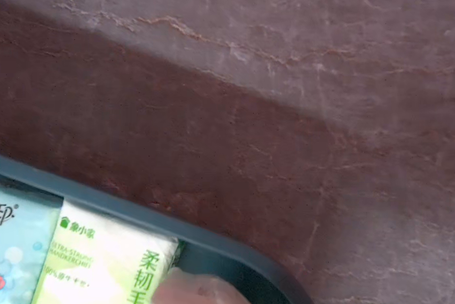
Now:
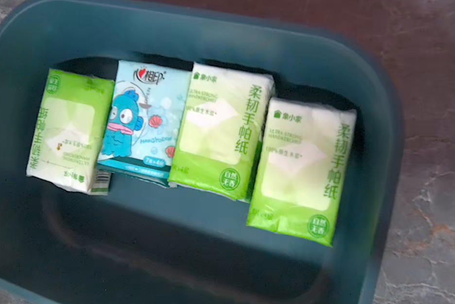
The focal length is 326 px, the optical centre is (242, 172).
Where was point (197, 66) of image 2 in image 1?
[67, 207]
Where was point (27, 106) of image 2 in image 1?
out of view
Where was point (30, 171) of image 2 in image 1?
out of view
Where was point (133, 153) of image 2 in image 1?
out of view
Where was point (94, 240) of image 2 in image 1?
out of view
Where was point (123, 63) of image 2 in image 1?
out of view
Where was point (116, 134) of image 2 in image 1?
out of view
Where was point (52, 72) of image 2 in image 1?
out of view
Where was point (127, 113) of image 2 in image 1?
out of view
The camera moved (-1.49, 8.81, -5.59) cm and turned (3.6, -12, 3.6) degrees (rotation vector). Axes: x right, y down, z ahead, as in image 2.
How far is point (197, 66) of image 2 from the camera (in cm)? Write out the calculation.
Match in image 1: (67, 207)
Lens distortion: small, but non-square pixels can throw off triangulation
Estimated depth ~ 20.9 cm
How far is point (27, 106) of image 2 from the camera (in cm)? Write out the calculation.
Match in image 1: out of view, so can't triangulate
Estimated depth ~ 22.7 cm
